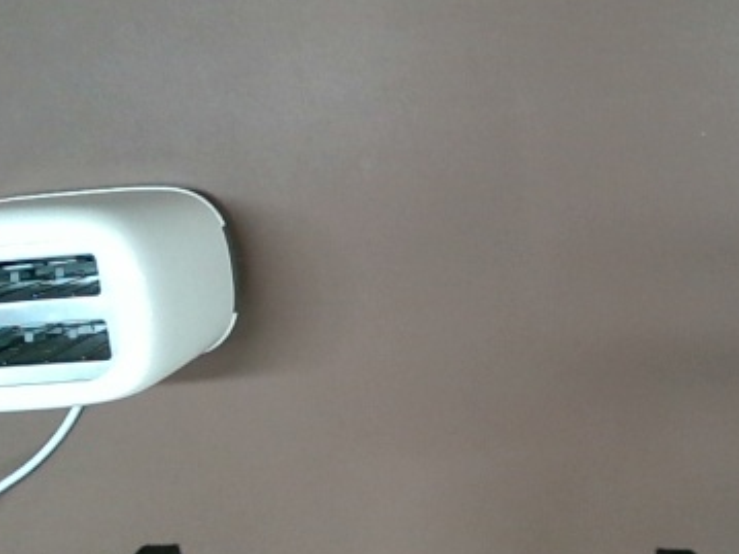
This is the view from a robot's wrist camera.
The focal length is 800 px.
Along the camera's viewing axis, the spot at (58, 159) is 0.670 m out.
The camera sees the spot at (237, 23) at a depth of 0.629 m.
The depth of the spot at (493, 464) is 0.651 m.
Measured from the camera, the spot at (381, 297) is 0.645 m away.
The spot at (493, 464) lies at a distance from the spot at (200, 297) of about 0.270 m.
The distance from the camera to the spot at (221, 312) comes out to 0.630 m.
